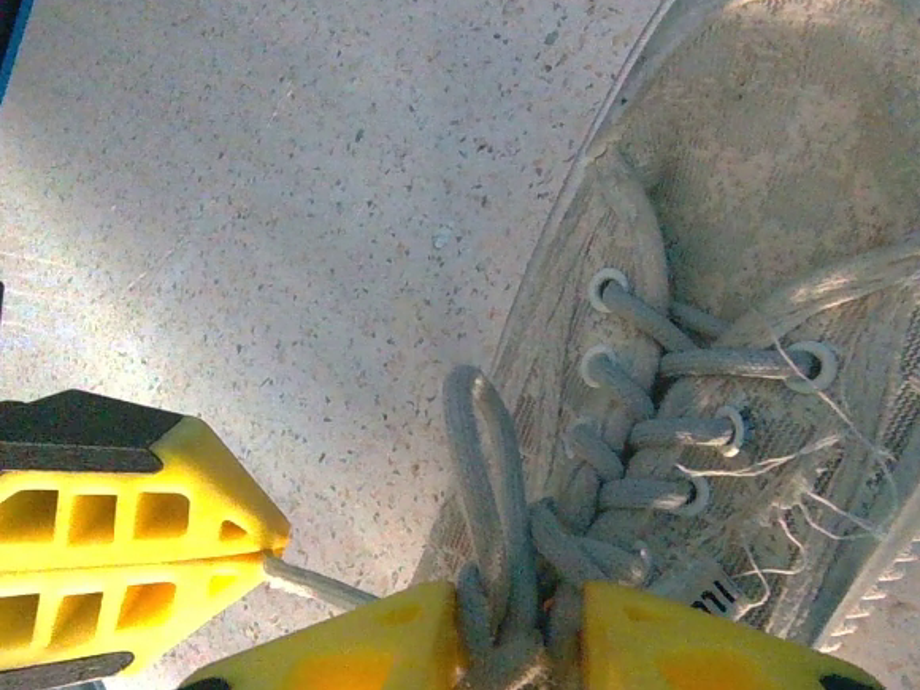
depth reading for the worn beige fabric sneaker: 4 in
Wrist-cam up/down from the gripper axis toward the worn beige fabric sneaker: Up
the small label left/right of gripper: Right
